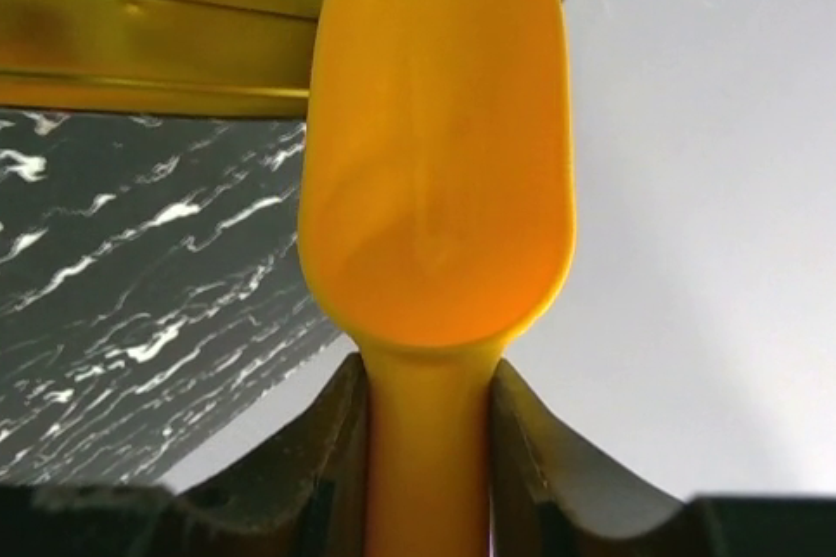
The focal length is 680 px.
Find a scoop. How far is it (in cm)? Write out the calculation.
Pixel: (438, 210)
Edges: (303, 269), (566, 269)
Apparent size = 566 - 303 = 263 px
Real size ≈ 4.6 cm
Distance = focal length * real size / apparent size = 680 * 4.6 / 263 = 11.9 cm
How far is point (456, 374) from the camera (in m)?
0.120
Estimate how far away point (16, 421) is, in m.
0.341
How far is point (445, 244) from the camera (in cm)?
11.8
